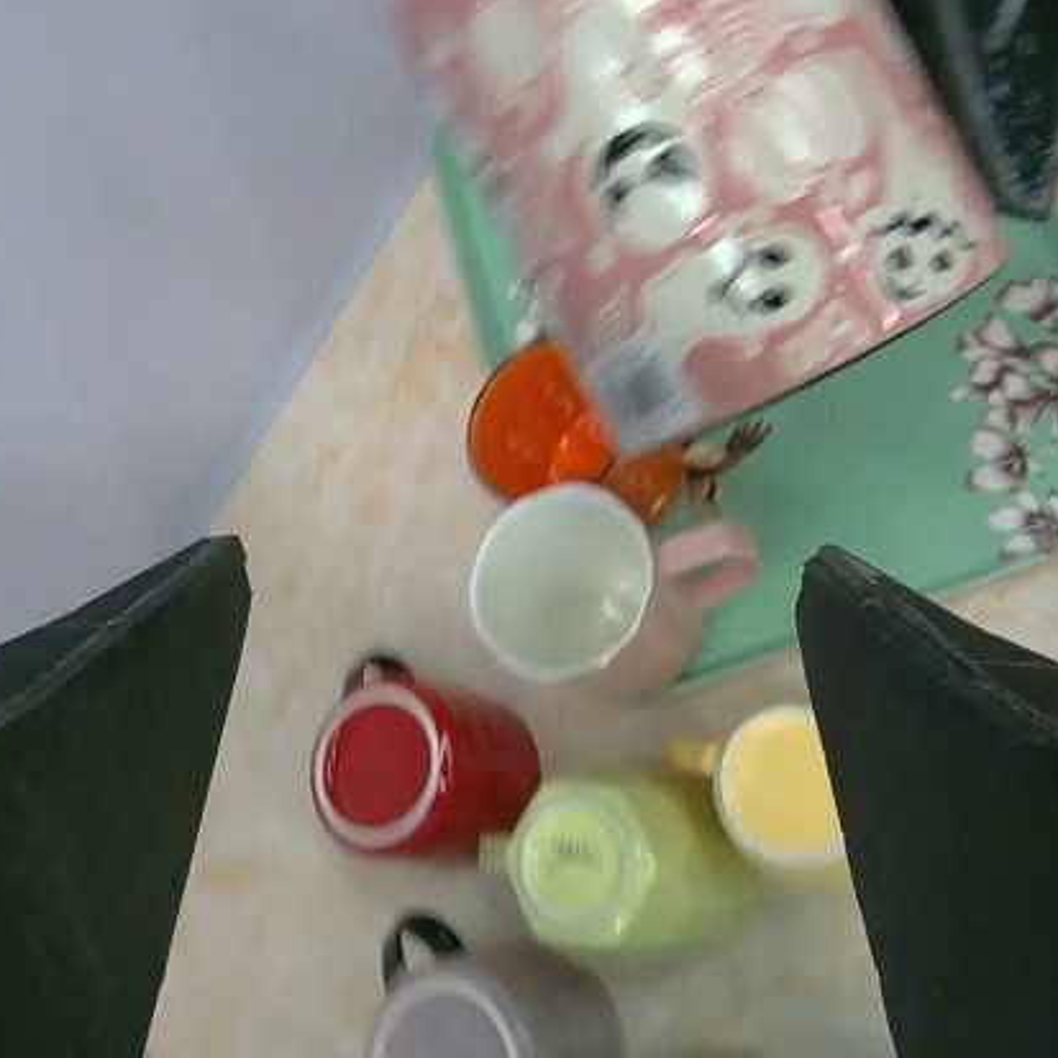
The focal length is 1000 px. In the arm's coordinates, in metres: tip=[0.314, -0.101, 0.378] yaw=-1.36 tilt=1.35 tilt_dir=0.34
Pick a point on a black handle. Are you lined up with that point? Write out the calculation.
Black handle: at (426, 928)
Going straight down, the gripper lands at: (938, 802)
Error right in the image ≈ -0.240 m
Error up in the image ≈ -0.050 m
Image right, in the arm's axes = (cos(yaw), sin(yaw)) = (cos(-1.36), sin(-1.36)) = (0.209, -0.978)
Image up, in the arm's axes = (-sin(yaw), cos(yaw)) = (0.978, 0.209)
Move = error right * image right + error up * image up = -0.240 * (0.209, -0.978) + (-0.050) * (0.978, 0.209) = (-0.099, 0.224) m
Goal = tip + move = (0.314, -0.101) + (-0.099, 0.224) = (0.215, 0.123) m
Length of the move = sqrt((-0.099)^2 + 0.224^2) = 0.245 m
Lined up (within 0.02 m)? 0.245 >= 0.02, so no
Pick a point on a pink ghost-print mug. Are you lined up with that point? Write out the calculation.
Pink ghost-print mug: at (646, 32)
Going straight down, the gripper lands at: (938, 802)
Error right in the image ≈ 0.030 m (as if seen from straight overhead; perspective puts the point's pixel left of the landing spot)
Error up in the image ≈ 0.088 m
Image right, in the arm's axes = (cos(yaw), sin(yaw)) = (cos(-1.36), sin(-1.36)) = (0.209, -0.978)
Image up, in the arm's axes = (-sin(yaw), cos(yaw)) = (0.978, 0.209)
Move = error right * image right + error up * image up = 0.030 * (0.209, -0.978) + 0.088 * (0.978, 0.209) = (0.092, -0.011) m
Goal = tip + move = (0.314, -0.101) + (0.092, -0.011) = (0.406, -0.112) m
Length of the move = sqrt(0.092^2 + (-0.011)^2) = 0.093 m
Lined up (within 0.02 m)? 0.093 >= 0.02, so no
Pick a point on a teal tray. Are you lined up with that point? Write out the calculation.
Teal tray: at (1018, 431)
Going straight down, the gripper lands at: (938, 802)
Error right in the image ≈ 0.063 m
Error up in the image ≈ 0.160 m
Image right, in the arm's axes = (cos(yaw), sin(yaw)) = (cos(-1.36), sin(-1.36)) = (0.209, -0.978)
Image up, in the arm's axes = (-sin(yaw), cos(yaw)) = (0.978, 0.209)
Move = error right * image right + error up * image up = 0.063 * (0.209, -0.978) + 0.160 * (0.978, 0.209) = (0.170, -0.028) m
Goal = tip + move = (0.314, -0.101) + (0.170, -0.028) = (0.484, -0.129) m
Length of the move = sqrt(0.170^2 + (-0.028)^2) = 0.172 m
Lined up (within 0.02 m)? 0.172 >= 0.02, so no
